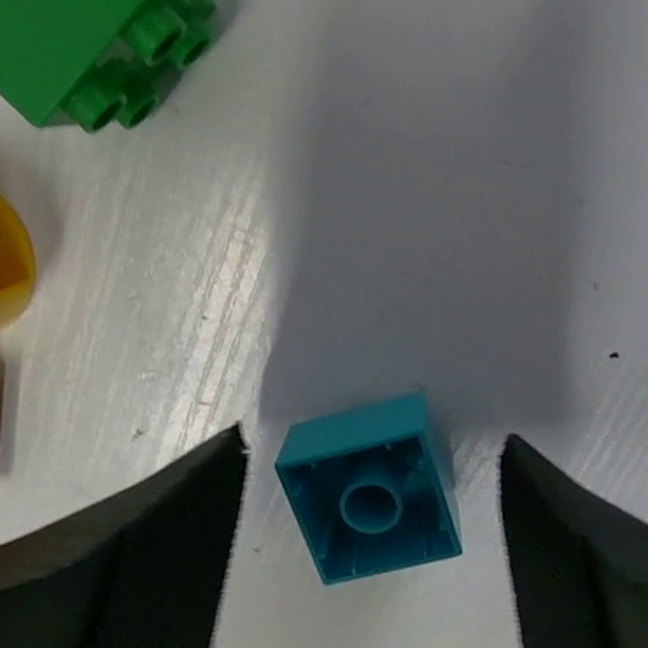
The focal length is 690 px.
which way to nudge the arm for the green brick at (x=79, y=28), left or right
left

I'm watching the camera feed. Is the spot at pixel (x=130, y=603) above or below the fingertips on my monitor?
below

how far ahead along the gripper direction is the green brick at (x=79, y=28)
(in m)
0.023 metres

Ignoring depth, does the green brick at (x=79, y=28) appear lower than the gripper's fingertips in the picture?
no

